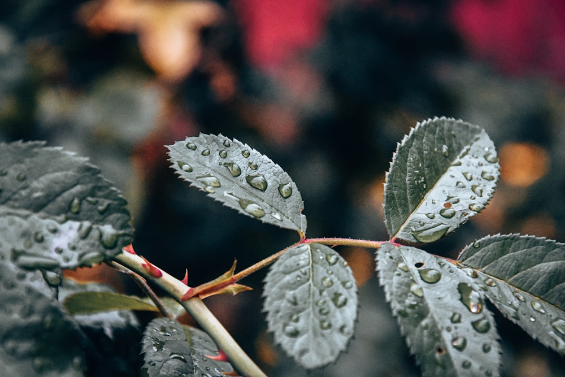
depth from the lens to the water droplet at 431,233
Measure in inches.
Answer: 6.7 inches
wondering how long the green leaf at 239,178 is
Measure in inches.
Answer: 1.5 inches
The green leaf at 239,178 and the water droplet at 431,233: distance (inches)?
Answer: 2.0 inches
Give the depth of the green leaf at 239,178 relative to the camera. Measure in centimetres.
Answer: 16.8 centimetres
